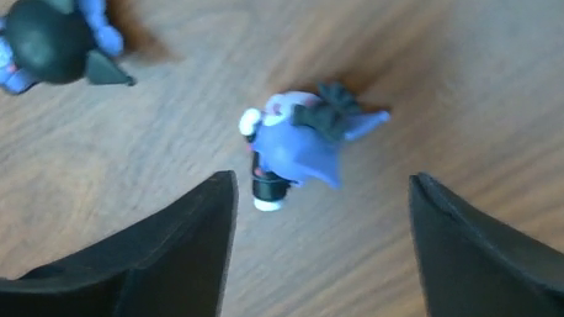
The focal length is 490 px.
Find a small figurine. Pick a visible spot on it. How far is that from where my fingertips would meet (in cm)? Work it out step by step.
Where the fingertips would meet: pixel (320, 182), depth ≈ 14.9 cm
Small figurine: pixel (299, 131), depth ≈ 17.3 cm
Ahead = object depth − fingertip depth = 17.3 − 14.9 = 2.4 cm
Right of the fingertips ≈ -0.8 cm
Down from the fingertips ≈ -1.5 cm
Straight-line distance = √(ahead² + right² + down²) = √(2.4² + (-0.8)² + (-1.5)²) = 2.9 cm
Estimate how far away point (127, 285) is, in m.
0.07
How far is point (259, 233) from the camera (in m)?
0.23
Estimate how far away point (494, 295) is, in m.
0.07
